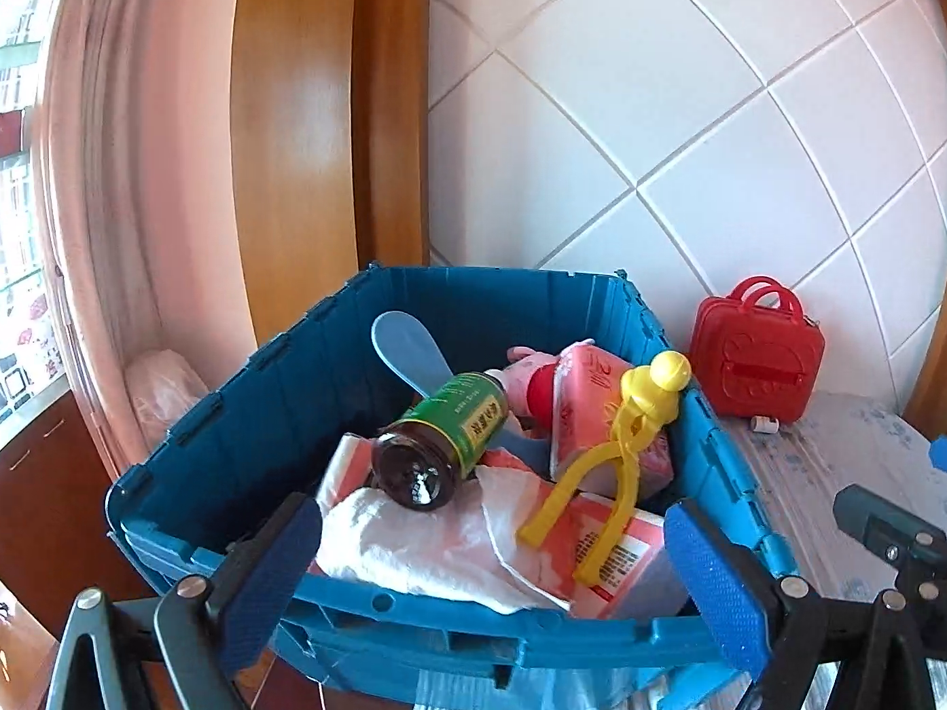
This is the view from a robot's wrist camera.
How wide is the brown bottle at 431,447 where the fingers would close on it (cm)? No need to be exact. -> 5
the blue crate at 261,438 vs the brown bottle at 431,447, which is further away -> blue crate
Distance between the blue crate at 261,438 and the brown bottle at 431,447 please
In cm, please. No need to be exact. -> 22
